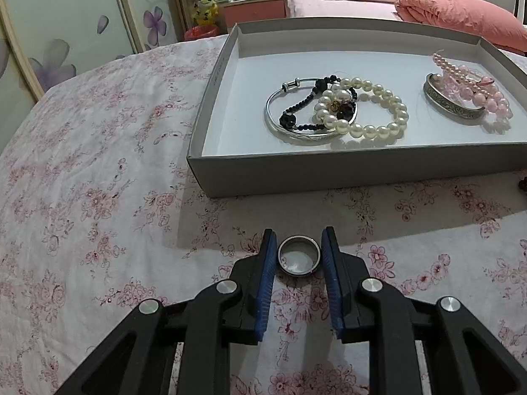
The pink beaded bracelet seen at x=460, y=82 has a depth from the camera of 0.198m.
